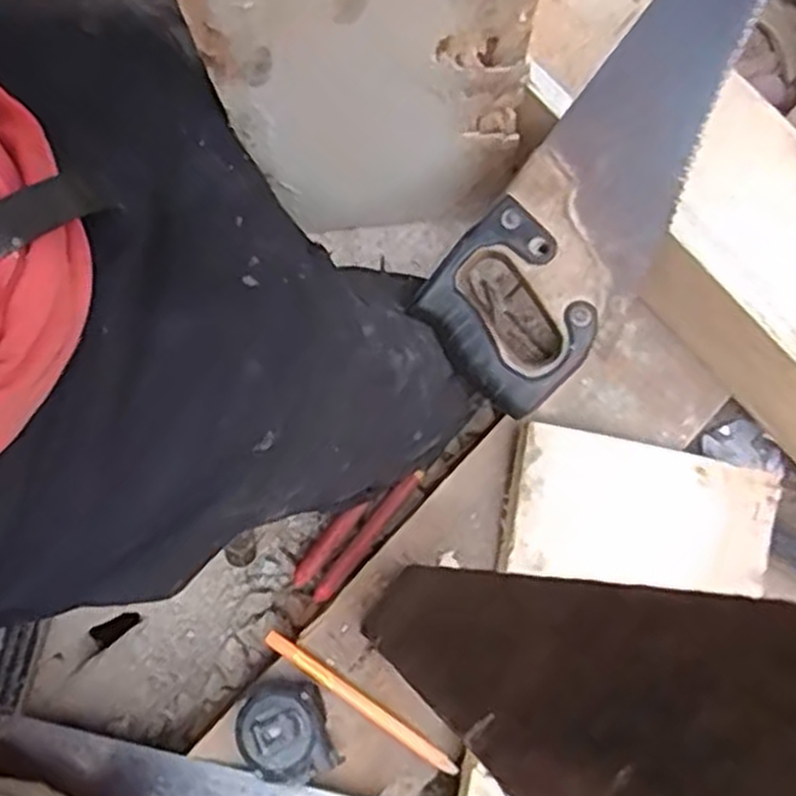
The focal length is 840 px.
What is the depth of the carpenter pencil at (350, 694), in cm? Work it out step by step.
Edges: (267, 636), (458, 773)
Real span across the view: about 16.9 cm
Span in pixels = sqrt((458 - 267)^2 + (773 - 636)^2) = 235 px
Depth = focal length * real span / span in pixels = 840 * 16.9 / 235 = 60.4 cm
